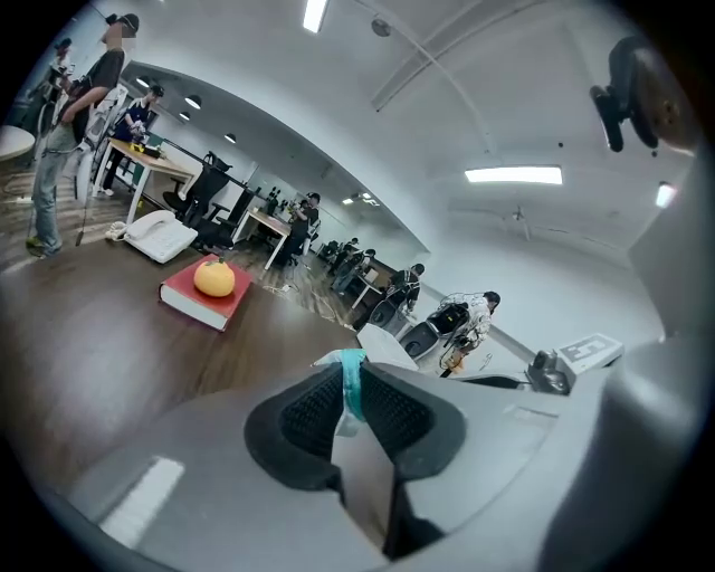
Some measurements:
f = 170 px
Along the viewing direction, how far away is the spot at [311, 335] in meters? A rough figure will do.
-> 0.6 m
Estimate the real-world distance between the spot at [311, 335] and the spot at [210, 277].
(1) 0.4 m (2) 0.6 m
-> (1) 0.4 m
How far does the camera sit from the spot at [468, 192]?
(1) 2.6 m (2) 1.7 m (3) 3.9 m (4) 1.1 m
-> (1) 2.6 m
From where this photo was taken, how far away is the spot at [416, 179]?
(1) 1.4 m (2) 5.4 m (3) 2.8 m (4) 0.8 m
-> (3) 2.8 m
Looking at this photo, what's the depth of the spot at [210, 277]?
(1) 0.3 m (2) 0.6 m
-> (1) 0.3 m
Report the depth value at the spot at [432, 220].
(1) 6.9 m (2) 3.2 m (3) 14.7 m (4) 31.5 m
-> (2) 3.2 m
